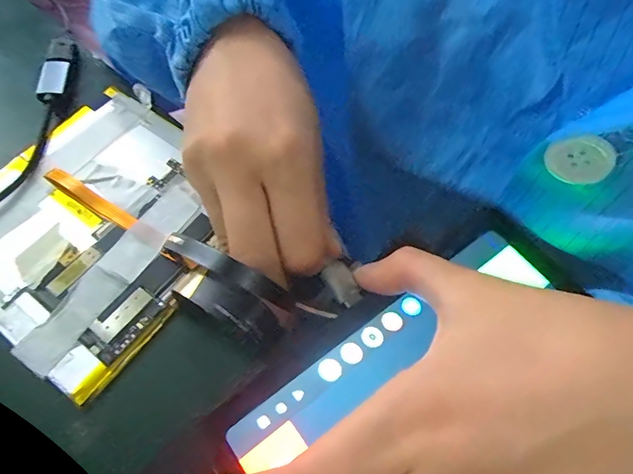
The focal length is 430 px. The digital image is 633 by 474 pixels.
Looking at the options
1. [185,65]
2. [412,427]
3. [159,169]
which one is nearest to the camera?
[412,427]

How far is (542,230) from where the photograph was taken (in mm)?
175

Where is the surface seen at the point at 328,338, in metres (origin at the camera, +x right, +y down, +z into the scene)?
(0.004, 0.038, 0.164)

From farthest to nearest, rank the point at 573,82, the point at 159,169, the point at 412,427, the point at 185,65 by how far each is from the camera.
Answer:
the point at 159,169, the point at 185,65, the point at 573,82, the point at 412,427

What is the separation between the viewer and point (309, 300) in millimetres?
173

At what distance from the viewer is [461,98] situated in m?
0.185

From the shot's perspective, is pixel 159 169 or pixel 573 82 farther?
pixel 159 169

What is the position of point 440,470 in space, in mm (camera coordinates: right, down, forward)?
(31, 59, 111)

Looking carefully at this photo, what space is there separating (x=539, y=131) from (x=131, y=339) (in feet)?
0.595

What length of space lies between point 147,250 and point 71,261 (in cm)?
3.5

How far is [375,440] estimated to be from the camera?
11.5cm

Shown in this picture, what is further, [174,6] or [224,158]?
[174,6]

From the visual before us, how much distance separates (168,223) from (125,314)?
0.047 meters

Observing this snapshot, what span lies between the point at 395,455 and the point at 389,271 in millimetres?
66

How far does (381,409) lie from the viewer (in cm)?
12.0

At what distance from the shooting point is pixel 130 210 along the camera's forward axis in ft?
0.684

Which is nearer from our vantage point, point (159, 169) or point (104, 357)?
point (104, 357)

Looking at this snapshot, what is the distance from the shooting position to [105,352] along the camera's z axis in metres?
0.177

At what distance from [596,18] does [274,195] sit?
0.112 meters

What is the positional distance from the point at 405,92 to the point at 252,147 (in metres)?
0.084

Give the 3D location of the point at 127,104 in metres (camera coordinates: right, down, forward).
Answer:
(-0.108, -0.076, 0.243)

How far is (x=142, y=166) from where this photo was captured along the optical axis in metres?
0.223

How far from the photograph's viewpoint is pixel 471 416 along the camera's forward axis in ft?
0.370
